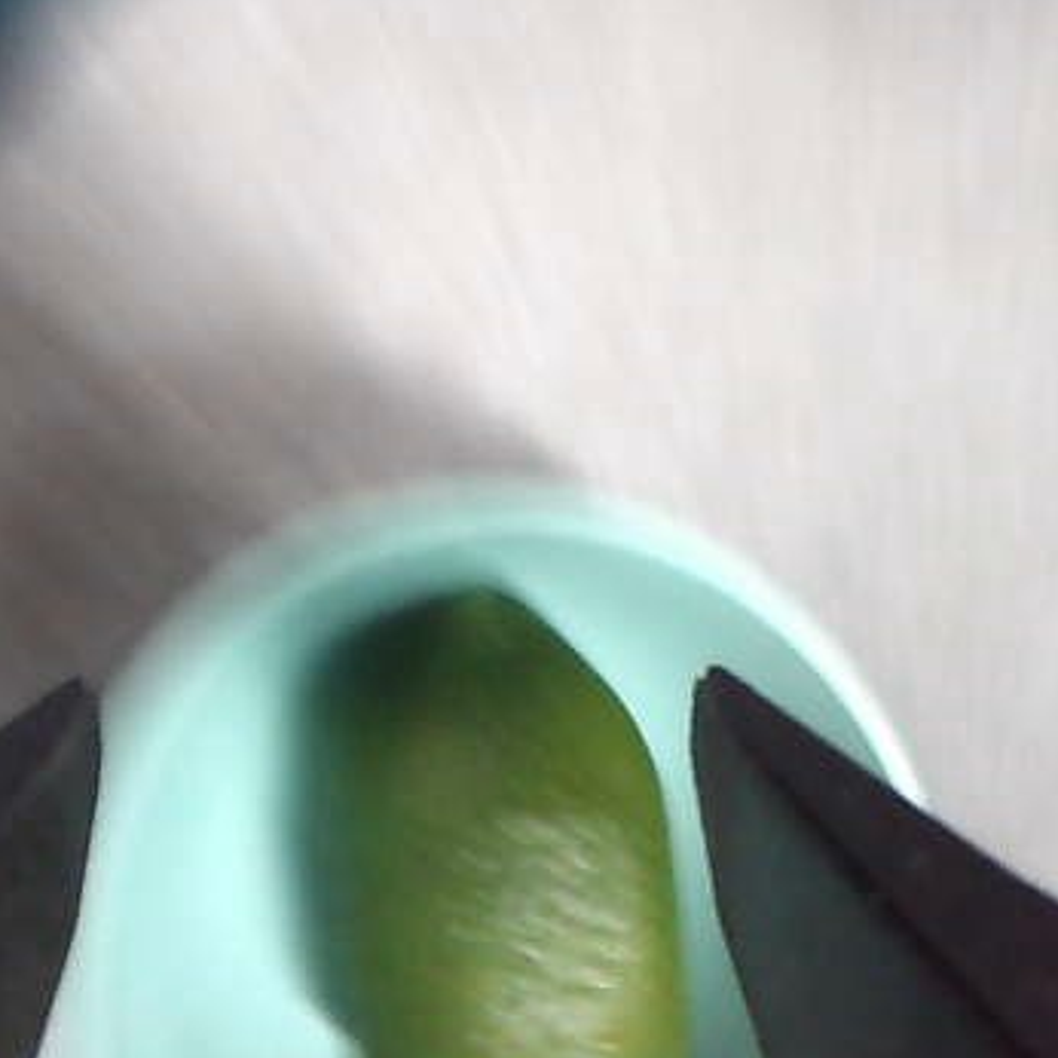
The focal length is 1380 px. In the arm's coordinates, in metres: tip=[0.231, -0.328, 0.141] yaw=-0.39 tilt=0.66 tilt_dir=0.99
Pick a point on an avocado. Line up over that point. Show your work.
Avocado: pixel (503, 873)
Where the gripper would land: (328, 748)
Offset right in the image ≈ 0.021 m
Offset up in the image ≈ -0.017 m
Image right, in the arm's axes = (cos(yaw), sin(yaw)) = (cos(-0.39), sin(-0.39)) = (0.925, -0.380)
Image up, in the arm's axes = (-sin(yaw), cos(yaw)) = (0.380, 0.925)
Move = offset right × image right + offset up × image up = 0.021 × (0.925, -0.380) + (-0.017) × (0.380, 0.925) = (0.013, -0.024) m
New position = tip + move = (0.231, -0.328) + (0.013, -0.024) = (0.244, -0.352) m
Distance to move = √(0.013² + (-0.024)²) = 0.027 m
Already lined up (within 0.02 m)? 0.027 ≥ 0.02, so no
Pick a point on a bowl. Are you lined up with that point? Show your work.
Bowl: pixel (169, 873)
Where the gripper would land: (328, 748)
Offset right in the image ≈ -0.023 m
Offset up in the image ≈ -0.018 m
Image right, in the arm's axes = (cos(yaw), sin(yaw)) = (cos(-0.39), sin(-0.39)) = (0.925, -0.380)
Image up, in the arm's axes = (-sin(yaw), cos(yaw)) = (0.380, 0.925)
Move = offset right × image right + offset up × image up = -0.023 × (0.925, -0.380) + (-0.018) × (0.380, 0.925) = (-0.028, -0.008) m
New position = tip + move = (0.231, -0.328) + (-0.028, -0.008) = (0.203, -0.336) m
Distance to move = √((-0.028)² + (-0.008)²) = 0.029 m
Lined up (within 0.02 m)? 0.029 ≥ 0.02, so no
